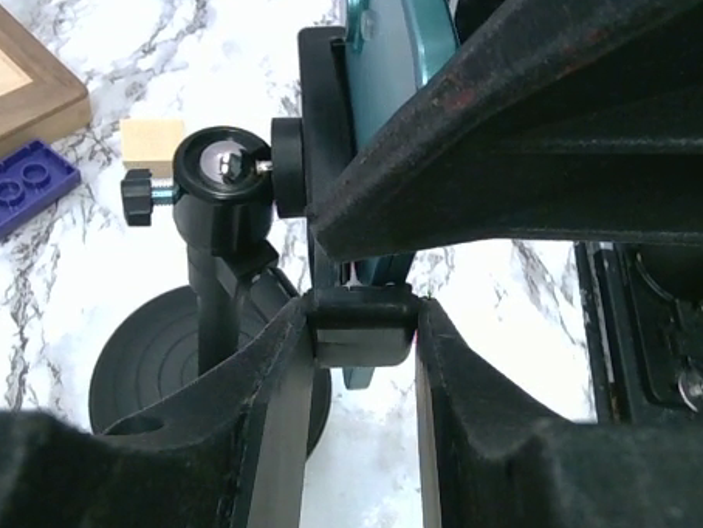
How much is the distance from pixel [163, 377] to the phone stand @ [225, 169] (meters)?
~0.172 meters.
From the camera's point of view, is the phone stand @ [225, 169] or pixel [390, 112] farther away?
The phone stand @ [225, 169].
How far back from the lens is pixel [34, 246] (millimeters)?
~322 millimeters.
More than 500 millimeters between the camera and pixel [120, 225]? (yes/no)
No.
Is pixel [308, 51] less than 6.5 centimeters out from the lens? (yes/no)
No.
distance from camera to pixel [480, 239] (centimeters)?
~10.1 centimeters.
